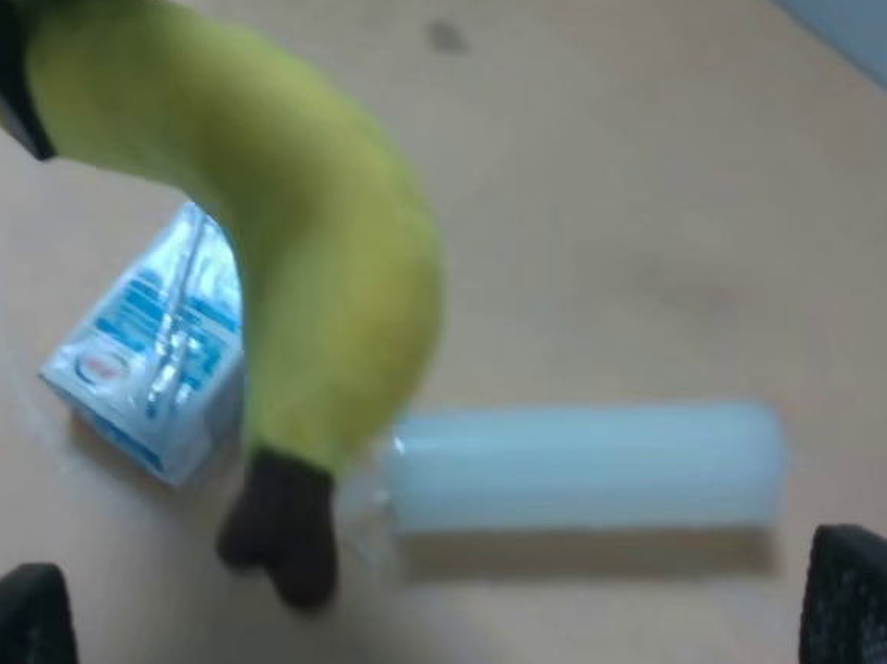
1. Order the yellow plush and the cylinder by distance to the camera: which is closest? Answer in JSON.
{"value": "yellow plush"}
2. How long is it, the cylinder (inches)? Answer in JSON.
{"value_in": 6.1}
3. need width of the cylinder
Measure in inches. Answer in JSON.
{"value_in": 1.8}
